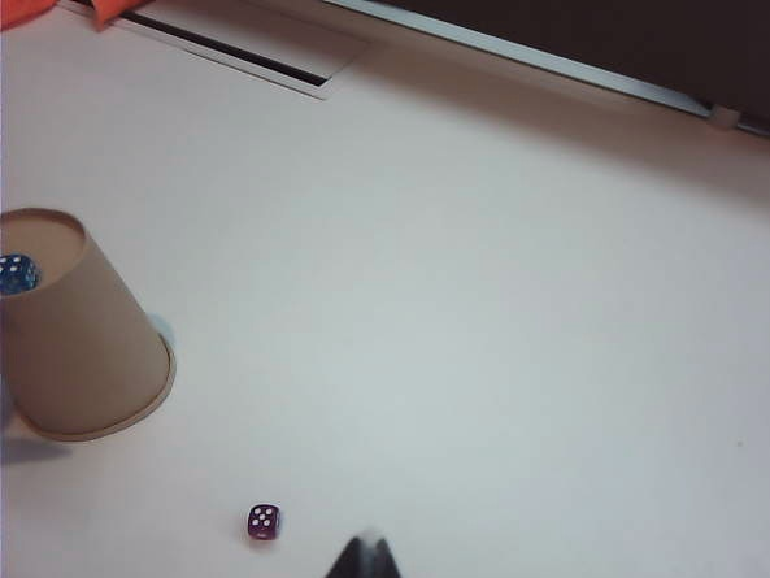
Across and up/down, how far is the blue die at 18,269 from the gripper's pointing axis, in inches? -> left 5.9 and down 1.0
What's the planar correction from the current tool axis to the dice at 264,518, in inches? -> left 2.5 and down 5.2
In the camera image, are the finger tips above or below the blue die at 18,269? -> below
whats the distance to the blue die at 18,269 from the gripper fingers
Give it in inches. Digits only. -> 8.1
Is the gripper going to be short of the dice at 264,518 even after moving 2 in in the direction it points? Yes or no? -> yes
